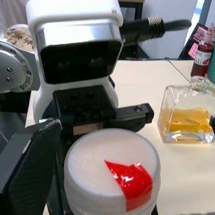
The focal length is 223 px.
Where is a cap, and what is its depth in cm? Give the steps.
Location: (111, 169)
Edges: (64, 179), (159, 179)
Span in pixels = 159 − 64 = 95 px
True span ≈ 3.8 cm
Depth = focal length × true span ÷ span in pixels = 223 × 3.8 ÷ 95 = 8.9 cm
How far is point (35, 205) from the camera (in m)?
0.07
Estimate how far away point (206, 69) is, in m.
0.60
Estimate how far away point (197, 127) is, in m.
0.38
